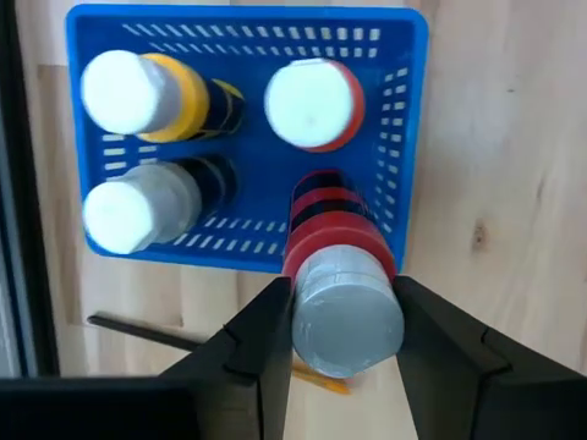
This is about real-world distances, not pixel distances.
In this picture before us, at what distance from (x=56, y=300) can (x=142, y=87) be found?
8.41 inches

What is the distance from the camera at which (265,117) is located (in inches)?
8.64

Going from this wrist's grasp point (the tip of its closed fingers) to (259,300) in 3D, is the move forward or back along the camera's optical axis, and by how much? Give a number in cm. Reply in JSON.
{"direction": "back", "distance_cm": 2.1}

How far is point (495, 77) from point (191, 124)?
15.3cm

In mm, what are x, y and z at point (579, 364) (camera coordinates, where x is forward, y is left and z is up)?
(226, -170, -86)

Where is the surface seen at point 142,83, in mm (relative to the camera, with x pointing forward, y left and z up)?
(127, 48, 43)

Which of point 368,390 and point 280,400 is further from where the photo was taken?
point 368,390

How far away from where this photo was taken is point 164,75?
0.135 m

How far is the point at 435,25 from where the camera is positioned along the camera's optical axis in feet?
0.646

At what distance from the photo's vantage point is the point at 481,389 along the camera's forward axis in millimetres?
59

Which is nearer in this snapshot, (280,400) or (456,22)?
(280,400)

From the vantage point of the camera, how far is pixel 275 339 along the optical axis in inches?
2.79

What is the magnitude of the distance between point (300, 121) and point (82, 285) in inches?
8.71

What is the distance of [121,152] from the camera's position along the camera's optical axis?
204 millimetres

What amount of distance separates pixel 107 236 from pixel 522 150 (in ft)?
0.661

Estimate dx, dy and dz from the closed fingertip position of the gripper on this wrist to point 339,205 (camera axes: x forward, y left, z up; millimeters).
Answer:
(17, -1, 25)

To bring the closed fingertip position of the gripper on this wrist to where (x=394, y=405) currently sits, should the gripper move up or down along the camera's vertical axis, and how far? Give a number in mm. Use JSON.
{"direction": "down", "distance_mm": 101}

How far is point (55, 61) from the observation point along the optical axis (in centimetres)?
23.5

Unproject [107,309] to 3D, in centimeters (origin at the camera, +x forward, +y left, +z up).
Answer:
(27.3, 12.7, -6.1)

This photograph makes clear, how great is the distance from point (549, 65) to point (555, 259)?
0.104 m

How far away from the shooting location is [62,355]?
289 millimetres

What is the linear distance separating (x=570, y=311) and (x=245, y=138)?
0.210m

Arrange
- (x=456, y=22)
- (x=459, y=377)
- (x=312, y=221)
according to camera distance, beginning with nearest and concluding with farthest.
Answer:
(x=459, y=377)
(x=312, y=221)
(x=456, y=22)

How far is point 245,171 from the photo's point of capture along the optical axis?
22.8cm

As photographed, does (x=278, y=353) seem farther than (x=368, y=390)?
No

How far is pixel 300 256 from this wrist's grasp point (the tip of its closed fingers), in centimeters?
1.6

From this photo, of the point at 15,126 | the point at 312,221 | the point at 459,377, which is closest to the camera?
the point at 459,377
